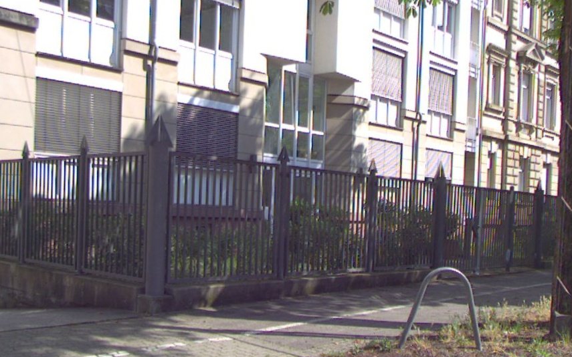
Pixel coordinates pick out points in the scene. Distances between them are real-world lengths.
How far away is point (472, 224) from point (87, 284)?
9158 millimetres

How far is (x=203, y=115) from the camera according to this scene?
18909 millimetres

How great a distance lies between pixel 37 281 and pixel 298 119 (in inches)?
556

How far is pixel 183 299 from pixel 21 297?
3.68 m

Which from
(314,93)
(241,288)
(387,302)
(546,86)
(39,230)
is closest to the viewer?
(241,288)

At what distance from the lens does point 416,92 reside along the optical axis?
80.5 ft

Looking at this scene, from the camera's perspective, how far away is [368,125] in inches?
880

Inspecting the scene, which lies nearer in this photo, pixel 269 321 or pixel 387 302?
pixel 269 321

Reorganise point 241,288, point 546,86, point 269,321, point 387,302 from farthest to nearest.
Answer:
point 546,86 → point 387,302 → point 241,288 → point 269,321

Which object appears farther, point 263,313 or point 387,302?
point 387,302

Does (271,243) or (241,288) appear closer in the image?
(241,288)

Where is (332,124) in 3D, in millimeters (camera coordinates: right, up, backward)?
(1453, 1636, -21616)

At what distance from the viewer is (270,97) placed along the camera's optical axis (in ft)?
76.0

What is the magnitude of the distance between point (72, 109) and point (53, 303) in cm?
542

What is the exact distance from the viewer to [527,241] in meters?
17.5

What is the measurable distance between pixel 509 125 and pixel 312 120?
1301cm

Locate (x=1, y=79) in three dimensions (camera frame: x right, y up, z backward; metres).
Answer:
(-5.64, 1.88, -12.90)

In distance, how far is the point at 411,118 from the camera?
80.1 ft

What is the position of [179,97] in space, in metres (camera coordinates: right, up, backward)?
(-2.64, 1.91, -16.37)

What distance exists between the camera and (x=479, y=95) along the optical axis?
28.5 m

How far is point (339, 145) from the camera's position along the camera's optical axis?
71.0 ft

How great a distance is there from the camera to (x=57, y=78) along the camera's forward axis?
45.3 feet

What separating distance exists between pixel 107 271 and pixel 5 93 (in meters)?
5.30
